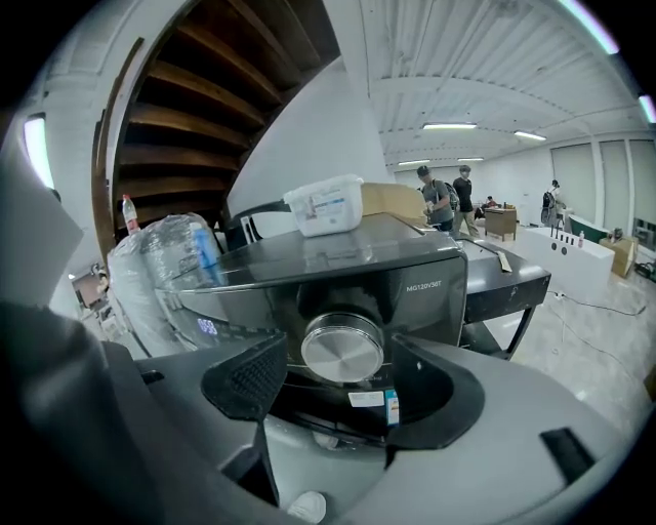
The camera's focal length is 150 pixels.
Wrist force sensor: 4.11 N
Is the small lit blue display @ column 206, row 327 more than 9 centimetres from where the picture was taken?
Yep.

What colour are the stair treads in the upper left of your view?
The stair treads are brown.

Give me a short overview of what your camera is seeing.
My gripper is in front of a dark appliance with a large round silver knob, and a plastic tub sits on top of it. Behind it is a bright room with white walls, a staircase on the left and several people in the background. Tables, boxes and other items are spread around the room.

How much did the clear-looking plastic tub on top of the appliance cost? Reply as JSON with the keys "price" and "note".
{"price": null, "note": "The photo doesn't show what the tub cost, so I can't tell."}

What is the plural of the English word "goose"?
Geese

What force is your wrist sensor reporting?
The wrist sensor reports 4.11 N.

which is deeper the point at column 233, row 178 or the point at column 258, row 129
The point at column 233, row 178.

